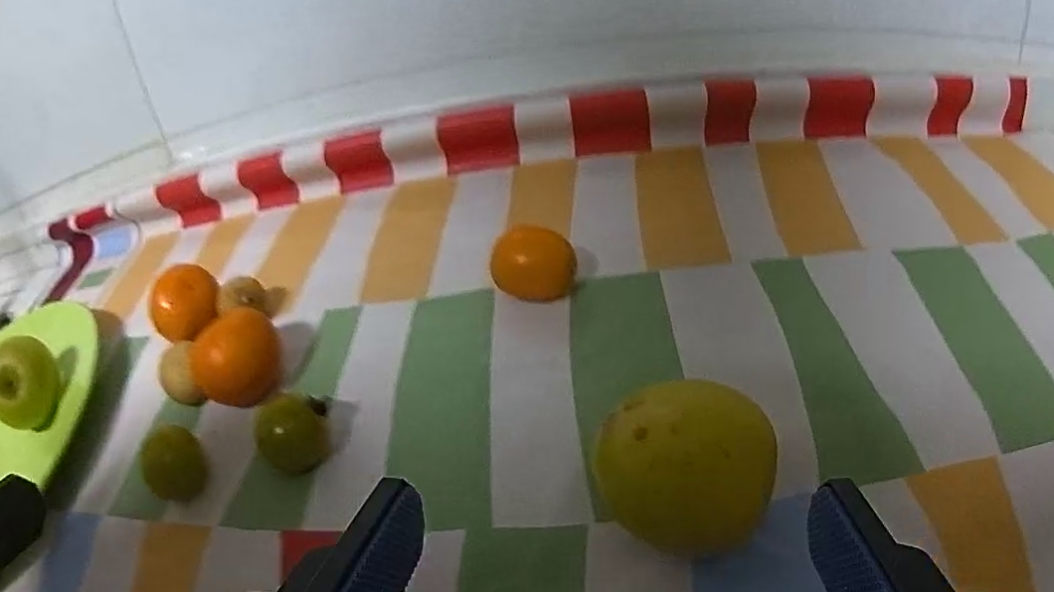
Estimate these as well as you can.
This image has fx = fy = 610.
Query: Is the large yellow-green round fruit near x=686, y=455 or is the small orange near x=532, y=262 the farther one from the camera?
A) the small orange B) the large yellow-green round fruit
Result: A
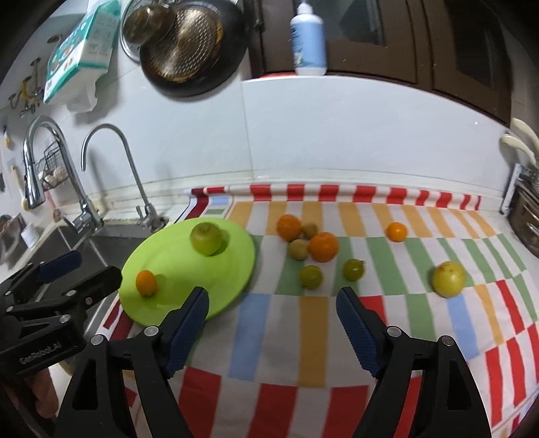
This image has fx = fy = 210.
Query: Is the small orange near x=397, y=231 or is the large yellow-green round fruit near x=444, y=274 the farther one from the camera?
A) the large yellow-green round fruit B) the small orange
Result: B
